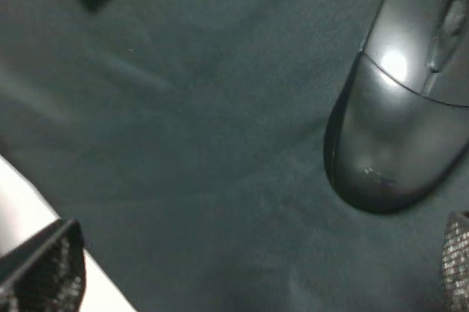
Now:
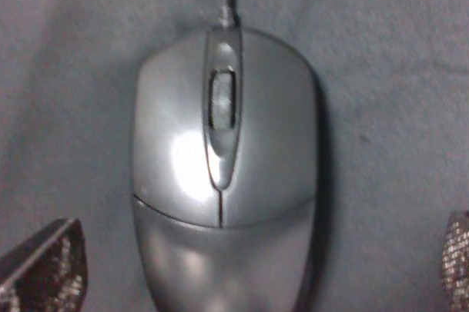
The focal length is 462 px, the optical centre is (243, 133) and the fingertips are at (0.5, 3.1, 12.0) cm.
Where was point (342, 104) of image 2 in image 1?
out of view
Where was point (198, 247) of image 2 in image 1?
[395, 100]
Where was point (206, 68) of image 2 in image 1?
out of view
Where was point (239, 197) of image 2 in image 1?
[444, 82]
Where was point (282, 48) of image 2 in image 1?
out of view
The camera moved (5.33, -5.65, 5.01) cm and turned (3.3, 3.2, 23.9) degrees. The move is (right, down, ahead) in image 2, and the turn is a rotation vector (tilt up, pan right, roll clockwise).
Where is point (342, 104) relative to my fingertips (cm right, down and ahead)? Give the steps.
Match in image 1: out of view, so can't triangulate
Estimated depth: about 16.1 cm
Right of the camera = (x - centre x) * depth / focal length = (342 - 243) * 16.1 / 462 = 3.5 cm
Down from the camera = (y - centre y) * depth / focal length = (104 - 133) * 16.1 / 462 = -1.0 cm
Offset = (right, down, depth) - fingertips = (3.5, -1.0, 16.1) - (0.5, 3.1, 12.0) = (3.0, -4.1, 4.1) cm
Between the fingers? no
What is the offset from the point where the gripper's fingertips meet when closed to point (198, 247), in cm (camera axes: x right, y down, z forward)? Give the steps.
Match in image 1: (395, 100)
Lens distortion: small
Corrected for the turn = (395, 100) rotated by (-3.3, -3.2, -23.9) degrees = (347, 74)
Disparity in y = 74 - 247 = -173 px
Pixels from centre = 74 - 133 = -59 px
Depth = (focal length * move down - pixels from centre * move ahead) / disparity = (462 * (-5.65) - (-59) * 5.01) / (-173) = (-2610.3 - (-295.59)) / (-173) = -2314.71 / (-173) = 13.4 cm
Right of the camera = (x - centre x) * depth / focal length = (198 - 243) * 13.4 / 462 = -1.3 cm
Down from the camera = (y - centre y) * depth / focal length = (247 - 133) * 13.4 / 462 = 3.3 cm
Offset = (right, down, depth) - fingertips = (-1.3, 3.3, 13.4) - (0.5, 3.1, 12.0) = (-1.8, 0.2, 1.4) cm
Between the fingers? maybe
